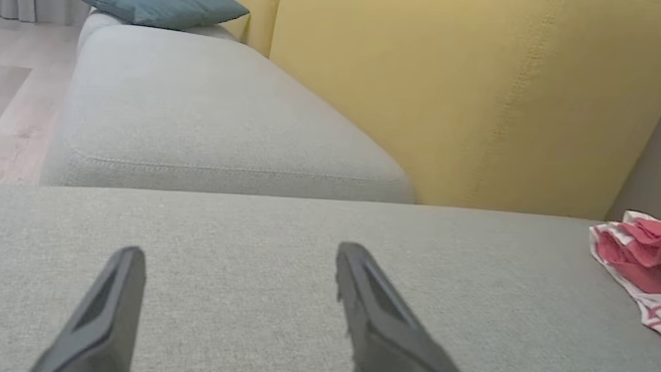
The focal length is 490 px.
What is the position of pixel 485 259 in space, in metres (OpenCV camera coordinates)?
(0.138, 0.068, 0.472)

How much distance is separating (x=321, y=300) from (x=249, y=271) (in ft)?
0.19

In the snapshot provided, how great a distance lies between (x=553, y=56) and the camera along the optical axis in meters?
0.72

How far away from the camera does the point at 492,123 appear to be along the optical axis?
764 millimetres

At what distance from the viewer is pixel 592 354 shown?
0.38 meters

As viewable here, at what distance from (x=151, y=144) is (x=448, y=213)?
0.39 metres

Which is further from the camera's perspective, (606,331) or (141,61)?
(141,61)

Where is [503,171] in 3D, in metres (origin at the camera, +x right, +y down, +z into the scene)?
(0.251, -0.021, 0.782)

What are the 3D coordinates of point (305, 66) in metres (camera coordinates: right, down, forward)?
(-0.073, -0.332, 1.391)

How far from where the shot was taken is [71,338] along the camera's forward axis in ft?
0.24

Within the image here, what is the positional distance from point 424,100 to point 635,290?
19.16 inches

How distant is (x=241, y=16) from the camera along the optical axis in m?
1.84

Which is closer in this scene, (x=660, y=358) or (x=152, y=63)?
(x=660, y=358)

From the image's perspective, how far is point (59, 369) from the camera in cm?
6.7

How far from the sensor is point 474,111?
2.570 feet

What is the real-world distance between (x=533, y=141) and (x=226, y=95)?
0.50 metres

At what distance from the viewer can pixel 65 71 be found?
2.18 meters

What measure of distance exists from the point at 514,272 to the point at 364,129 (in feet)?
2.05

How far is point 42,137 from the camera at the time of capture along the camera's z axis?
143.2cm

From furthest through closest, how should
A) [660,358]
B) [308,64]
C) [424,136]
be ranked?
[308,64]
[424,136]
[660,358]

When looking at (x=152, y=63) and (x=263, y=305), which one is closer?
(x=263, y=305)

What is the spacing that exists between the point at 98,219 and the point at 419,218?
12.91 inches

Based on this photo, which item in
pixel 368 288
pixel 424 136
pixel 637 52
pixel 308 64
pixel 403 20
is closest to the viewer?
pixel 368 288
